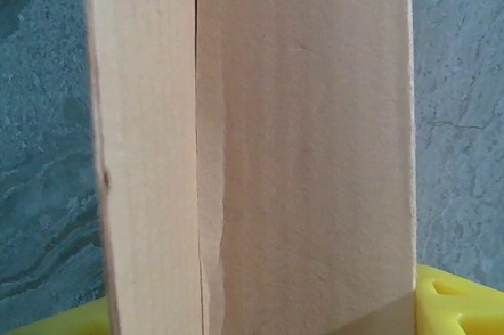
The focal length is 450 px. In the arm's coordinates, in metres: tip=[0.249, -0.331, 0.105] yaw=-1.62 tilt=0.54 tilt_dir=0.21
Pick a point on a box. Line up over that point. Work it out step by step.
Box: pixel (269, 114)
Going straight down, the gripper lands at: (302, 294)
Offset right in the picture ≈ -0.002 m
Offset up in the picture ≈ 0.035 m
Picture right, in the arm's axes = (cos(yaw), sin(yaw)) = (cos(-1.62), sin(-1.62)) = (-0.049, -0.999)
Picture up, in the arm's axes = (-sin(yaw), cos(yaw)) = (0.999, -0.049)
Move = offset right × picture right + offset up × picture up = -0.002 × (-0.049, -0.999) + 0.035 × (0.999, -0.049) = (0.035, 0.000) m
Target = tip + move = (0.249, -0.331) + (0.035, 0.000) = (0.284, -0.331) m
Distance to move = √(0.035² + 0.000²) = 0.035 m
Lined up before moving (within 0.02 m)? 0.035 ≥ 0.02, so no
